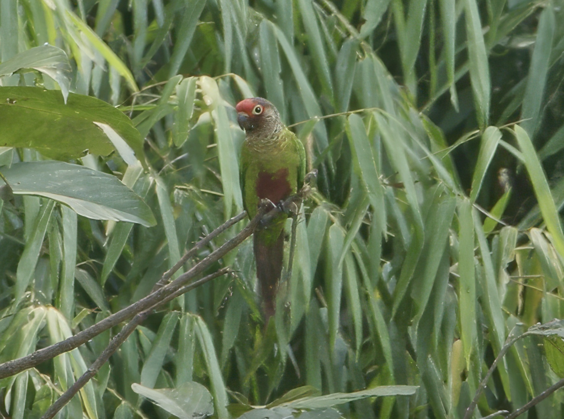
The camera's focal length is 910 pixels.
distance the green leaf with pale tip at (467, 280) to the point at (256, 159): 26.1cm
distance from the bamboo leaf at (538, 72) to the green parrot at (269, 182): 37.0cm
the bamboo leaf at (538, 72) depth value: 109.9cm
